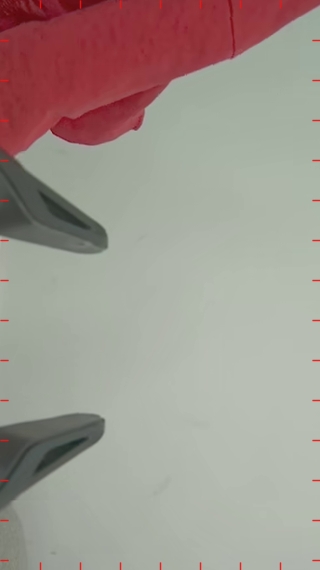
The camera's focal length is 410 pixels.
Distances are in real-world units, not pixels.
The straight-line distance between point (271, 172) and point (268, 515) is 0.552 m.
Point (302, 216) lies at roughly 0.713 m from the camera.
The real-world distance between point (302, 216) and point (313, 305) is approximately 0.150 m.
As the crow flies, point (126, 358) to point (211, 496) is 0.264 m.
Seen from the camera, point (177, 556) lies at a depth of 0.599 m.
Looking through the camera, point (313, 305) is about 0.666 m away.
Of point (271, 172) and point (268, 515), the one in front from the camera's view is point (268, 515).
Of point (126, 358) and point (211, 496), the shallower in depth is point (211, 496).
